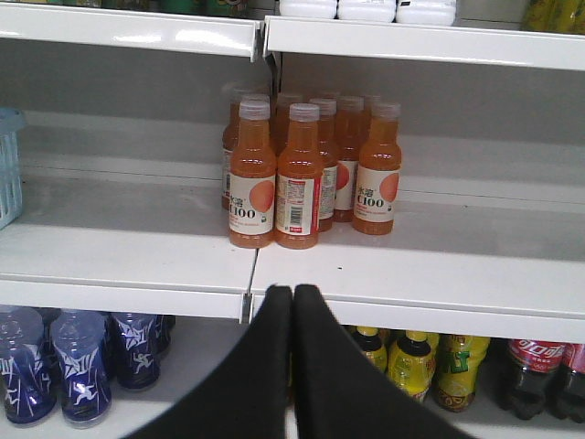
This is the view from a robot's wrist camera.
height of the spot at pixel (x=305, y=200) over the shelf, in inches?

3.0 in

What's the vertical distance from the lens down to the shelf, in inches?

11.9 in

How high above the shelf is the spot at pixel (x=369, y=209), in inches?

1.6 in

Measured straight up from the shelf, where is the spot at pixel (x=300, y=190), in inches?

3.5 in

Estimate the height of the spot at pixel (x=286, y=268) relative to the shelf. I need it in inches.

0.0 in

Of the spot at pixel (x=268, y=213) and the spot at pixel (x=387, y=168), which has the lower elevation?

the spot at pixel (x=268, y=213)

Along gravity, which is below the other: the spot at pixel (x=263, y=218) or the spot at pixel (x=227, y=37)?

the spot at pixel (x=263, y=218)

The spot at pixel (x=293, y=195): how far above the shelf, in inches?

3.2 in

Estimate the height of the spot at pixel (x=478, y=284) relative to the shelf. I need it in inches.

0.0 in

